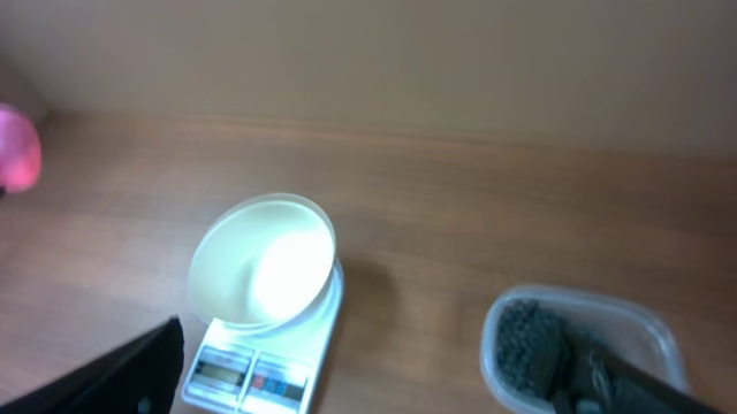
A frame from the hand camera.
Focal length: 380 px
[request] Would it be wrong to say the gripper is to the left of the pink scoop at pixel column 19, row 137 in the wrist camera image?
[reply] Yes
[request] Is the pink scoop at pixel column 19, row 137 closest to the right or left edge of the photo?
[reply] Left
